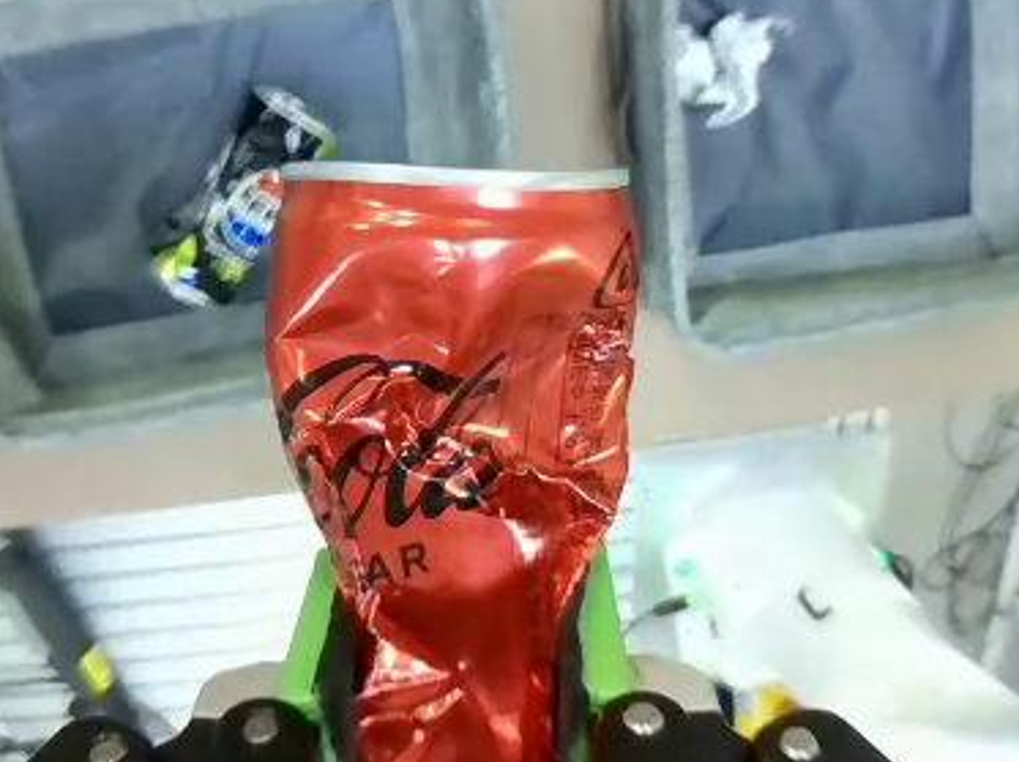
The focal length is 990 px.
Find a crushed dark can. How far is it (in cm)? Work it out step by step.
Pixel: (233, 198)
Edges: (179, 302), (304, 104)
Span in pixels = sqrt((304 - 179)^2 + (302 - 104)^2) = 234 px
Real span ≈ 11.6 cm
Distance from the camera = focal length * real span / span in pixels = 990 * 11.6 / 234 = 49.1 cm
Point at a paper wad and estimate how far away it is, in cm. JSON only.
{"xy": [711, 61], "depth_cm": 48.2}
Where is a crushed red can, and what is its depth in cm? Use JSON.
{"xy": [446, 498], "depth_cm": 12.7}
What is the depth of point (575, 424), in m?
0.13
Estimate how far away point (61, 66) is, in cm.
47.5
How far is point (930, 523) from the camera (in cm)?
182.7
